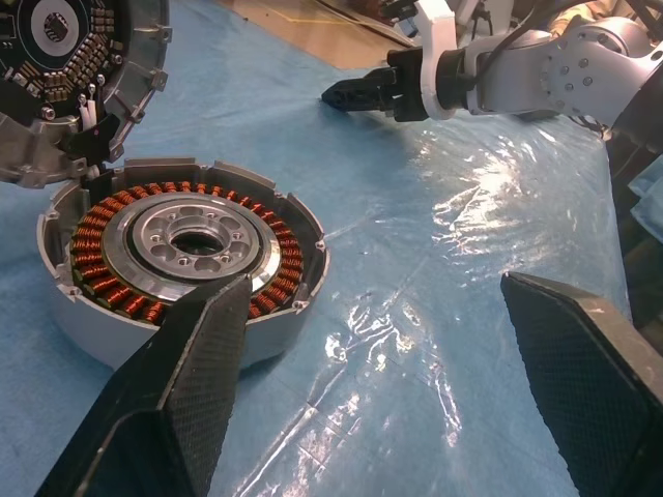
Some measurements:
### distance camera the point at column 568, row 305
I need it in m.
0.076 m.

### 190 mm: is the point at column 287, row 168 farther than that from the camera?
Yep.

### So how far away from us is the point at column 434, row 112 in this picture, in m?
0.337 m.

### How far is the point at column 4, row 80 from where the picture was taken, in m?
0.107 m.

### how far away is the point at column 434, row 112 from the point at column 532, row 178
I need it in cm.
13.6 cm.

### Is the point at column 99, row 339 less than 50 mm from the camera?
Nope.

